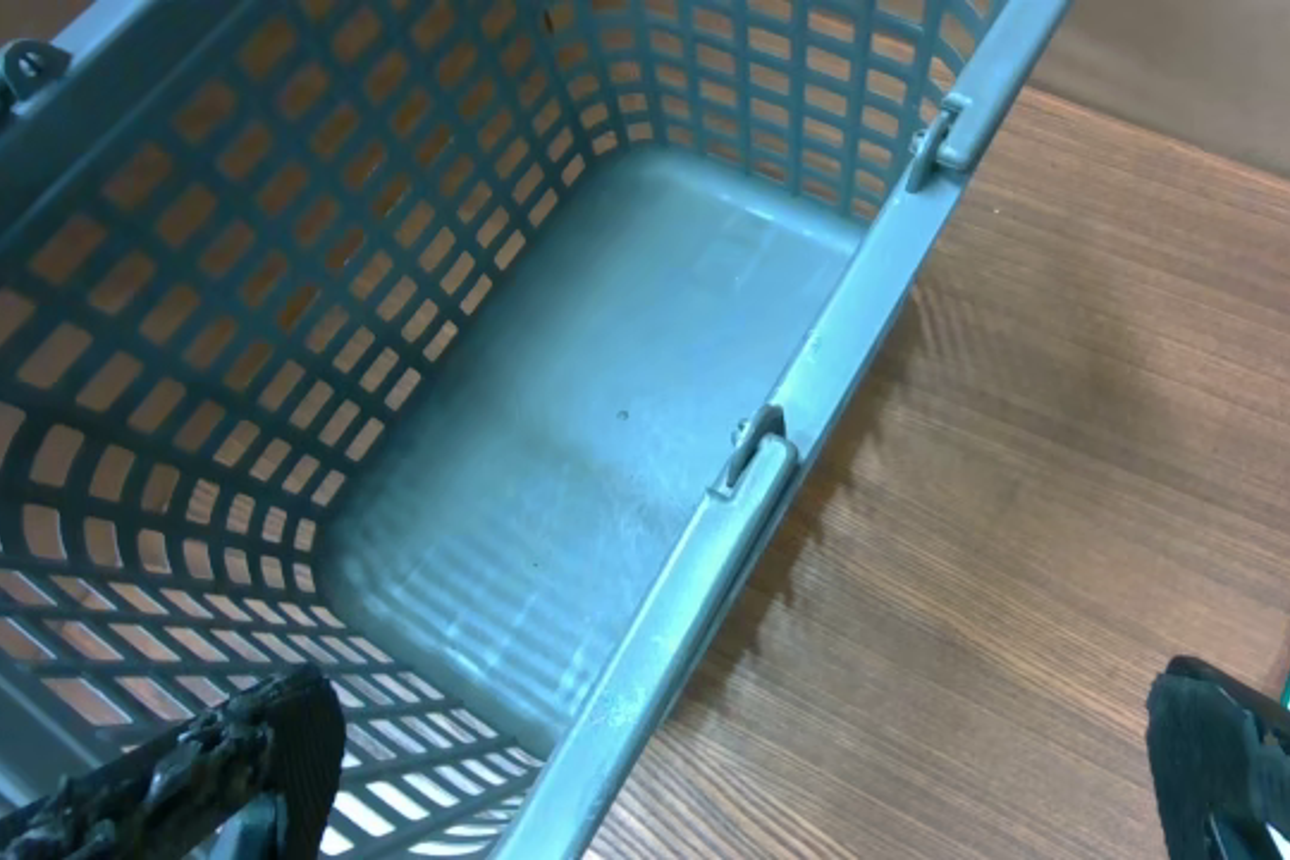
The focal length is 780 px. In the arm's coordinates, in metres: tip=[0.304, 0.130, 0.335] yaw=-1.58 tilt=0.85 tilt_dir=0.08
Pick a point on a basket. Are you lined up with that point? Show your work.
Basket: pixel (450, 263)
Spot straight below the gripper: (808, 742)
Gap right in the picture ≈ -0.197 m
Gap up in the picture ≈ 0.250 m
Picture right, in the arm's axes = (cos(yaw), sin(yaw)) = (cos(-1.58), sin(-1.58)) = (-0.009, -1.000)
Picture up, in the arm's axes = (-sin(yaw), cos(yaw)) = (1.000, -0.009)
Move = gap right × picture right + gap up × picture up = -0.197 × (-0.009, -1.000) + 0.250 × (1.000, -0.009) = (0.252, 0.195) m
Goal = tip + move = (0.304, 0.130) + (0.252, 0.195) = (0.556, 0.325) m
Distance to move = √(0.252² + 0.195²) = 0.319 m
Lined up (within 0.02 m)? 0.319 ≥ 0.02, so no
